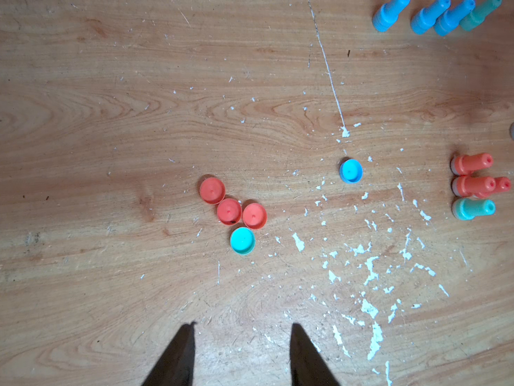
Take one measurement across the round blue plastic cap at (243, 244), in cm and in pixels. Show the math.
Actual size ≈ 2.7 cm
Edges: (243, 227), (243, 254)
Size in the image = 254 - 227 = 27 px
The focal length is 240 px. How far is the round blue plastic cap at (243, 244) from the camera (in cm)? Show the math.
Depth = focal length * actual size / size in the image = 240 * 2.7 / 27 = 24.0 cm
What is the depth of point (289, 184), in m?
0.266
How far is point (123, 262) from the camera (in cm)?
22.7
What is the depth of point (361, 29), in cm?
30.7
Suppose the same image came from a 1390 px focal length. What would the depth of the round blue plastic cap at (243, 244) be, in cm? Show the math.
Depth = focal length * actual size / size in the image = 1390 * 2.7 / 27 = 139.0 cm
